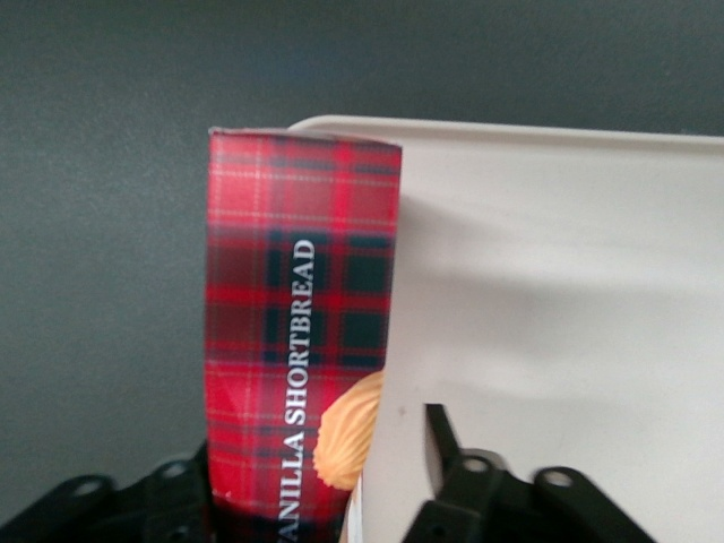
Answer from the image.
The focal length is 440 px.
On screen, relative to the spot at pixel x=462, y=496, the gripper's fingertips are higher.
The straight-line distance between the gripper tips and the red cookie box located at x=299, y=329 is 8 centimeters.
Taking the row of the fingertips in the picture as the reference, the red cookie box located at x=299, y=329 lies above it.
